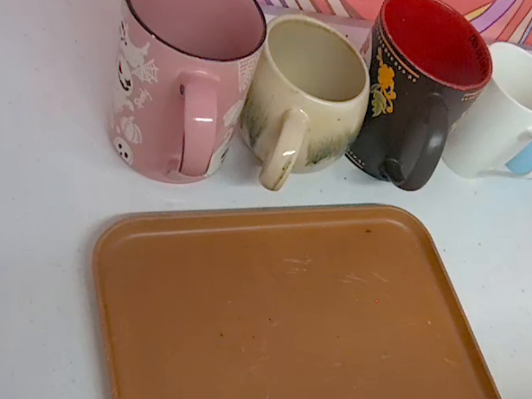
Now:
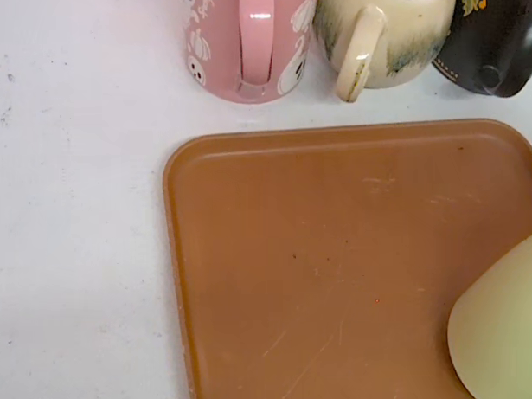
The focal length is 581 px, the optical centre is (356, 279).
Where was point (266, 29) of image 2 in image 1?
[208, 132]
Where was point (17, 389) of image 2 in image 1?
out of view
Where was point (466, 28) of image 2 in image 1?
[374, 125]
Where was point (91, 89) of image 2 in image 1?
[12, 163]
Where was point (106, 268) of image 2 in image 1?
[33, 349]
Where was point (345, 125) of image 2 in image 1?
[266, 208]
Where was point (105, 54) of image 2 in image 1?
[27, 126]
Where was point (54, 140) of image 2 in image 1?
out of view
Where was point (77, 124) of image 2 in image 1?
out of view
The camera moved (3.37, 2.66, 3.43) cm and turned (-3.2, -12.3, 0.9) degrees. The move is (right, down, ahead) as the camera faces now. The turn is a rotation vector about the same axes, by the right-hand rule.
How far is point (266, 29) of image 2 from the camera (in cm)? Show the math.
Same point in image 1: (208, 132)
Lens distortion: small, but non-square pixels can throw off triangulation
Estimated depth ≈ 30.6 cm
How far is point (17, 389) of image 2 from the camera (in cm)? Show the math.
Same point in image 1: out of view, so can't triangulate
Estimated depth ≈ 29.6 cm
